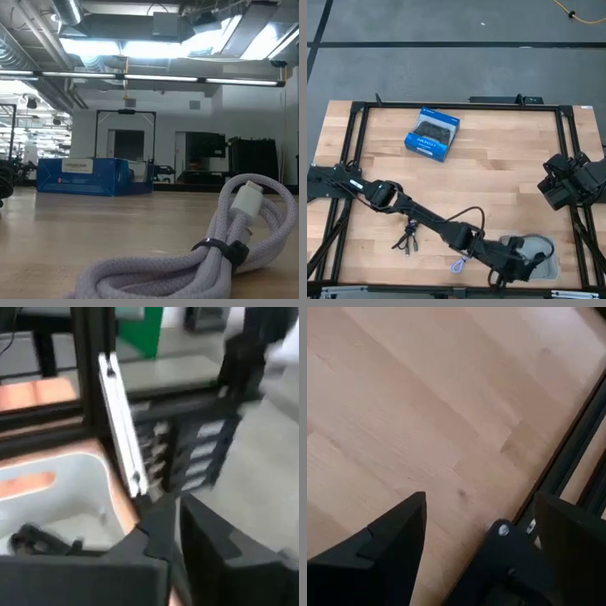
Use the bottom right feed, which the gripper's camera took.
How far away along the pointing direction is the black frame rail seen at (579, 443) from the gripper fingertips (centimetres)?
Roughly 18.7 cm.
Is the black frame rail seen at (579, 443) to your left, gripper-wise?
no
